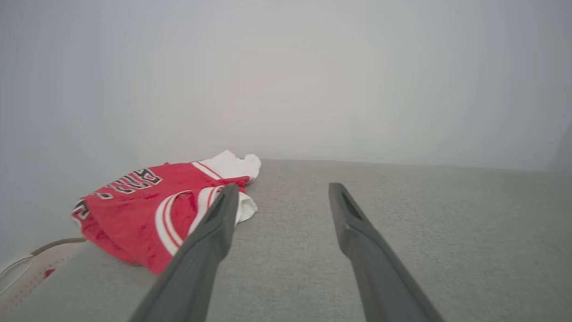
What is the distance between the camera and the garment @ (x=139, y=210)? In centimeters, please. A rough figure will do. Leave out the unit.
28
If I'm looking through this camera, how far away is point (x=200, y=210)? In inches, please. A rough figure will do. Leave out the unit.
12
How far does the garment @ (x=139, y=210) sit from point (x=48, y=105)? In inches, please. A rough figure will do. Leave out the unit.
24
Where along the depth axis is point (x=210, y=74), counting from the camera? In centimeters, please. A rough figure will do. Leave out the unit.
57
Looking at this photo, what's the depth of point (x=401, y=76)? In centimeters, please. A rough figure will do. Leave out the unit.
54
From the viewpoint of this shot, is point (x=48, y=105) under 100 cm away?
Yes.
